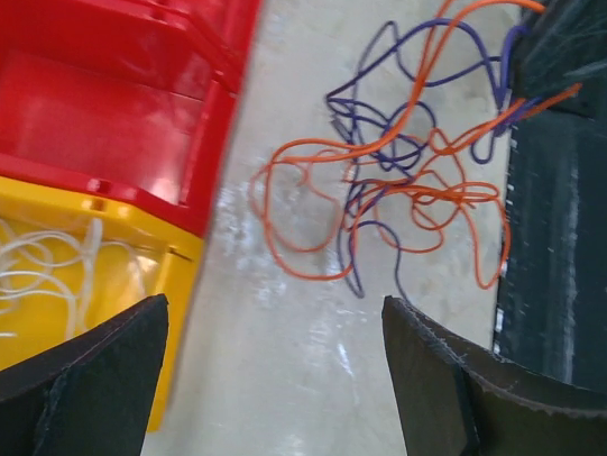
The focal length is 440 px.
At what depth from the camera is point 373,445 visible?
30.8 cm

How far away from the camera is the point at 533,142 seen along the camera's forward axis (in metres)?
0.395

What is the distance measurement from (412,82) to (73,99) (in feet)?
0.896

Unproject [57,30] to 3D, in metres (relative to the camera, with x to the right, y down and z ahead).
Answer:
(-0.160, -0.128, 0.281)

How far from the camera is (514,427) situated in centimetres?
6.1

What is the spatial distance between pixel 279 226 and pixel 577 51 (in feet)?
0.761

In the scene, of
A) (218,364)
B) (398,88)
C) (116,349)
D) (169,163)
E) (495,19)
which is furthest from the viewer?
(495,19)

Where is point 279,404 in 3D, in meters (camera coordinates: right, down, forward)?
(-0.016, 0.123, 0.300)

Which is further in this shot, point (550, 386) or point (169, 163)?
point (169, 163)

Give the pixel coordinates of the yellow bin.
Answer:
(173, 289)

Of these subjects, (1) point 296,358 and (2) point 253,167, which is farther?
(2) point 253,167

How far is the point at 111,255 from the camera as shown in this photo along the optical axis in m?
0.293

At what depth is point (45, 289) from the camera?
0.917 feet

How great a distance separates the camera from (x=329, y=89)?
36.7 cm

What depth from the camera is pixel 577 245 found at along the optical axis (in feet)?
1.241

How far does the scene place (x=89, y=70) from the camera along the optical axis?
32.0cm

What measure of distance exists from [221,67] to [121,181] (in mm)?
106

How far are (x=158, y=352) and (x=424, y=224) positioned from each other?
26.8cm
